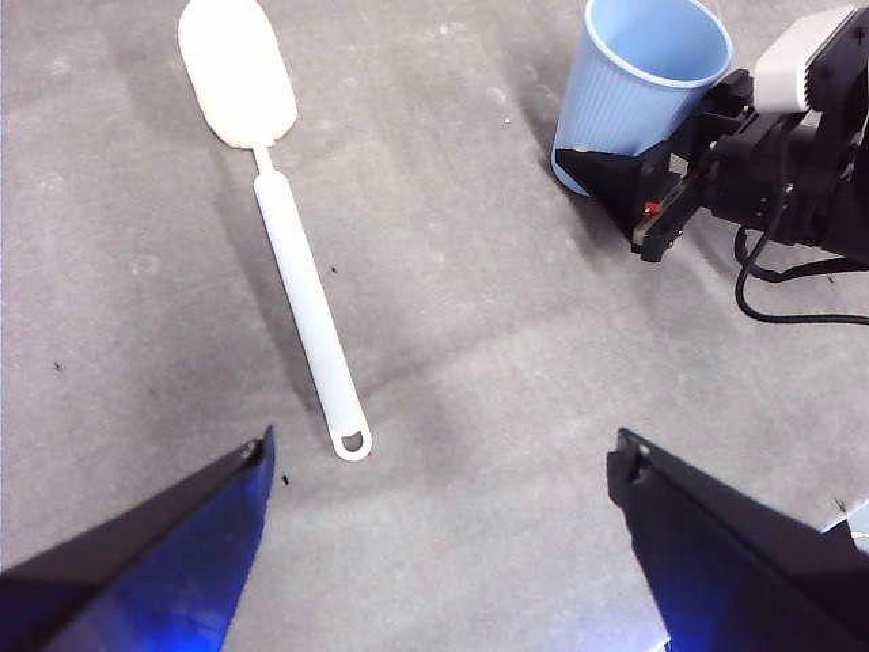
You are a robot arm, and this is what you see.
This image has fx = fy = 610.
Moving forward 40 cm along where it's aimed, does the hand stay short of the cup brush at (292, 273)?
No.

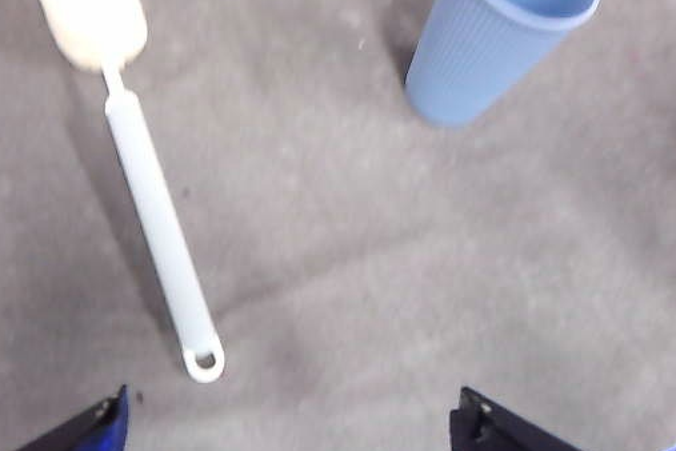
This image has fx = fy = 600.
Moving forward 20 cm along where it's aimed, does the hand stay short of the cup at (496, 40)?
Yes.

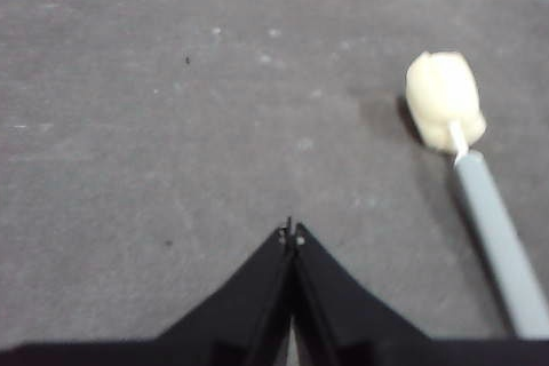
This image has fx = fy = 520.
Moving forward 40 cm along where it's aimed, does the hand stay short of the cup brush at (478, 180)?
No.

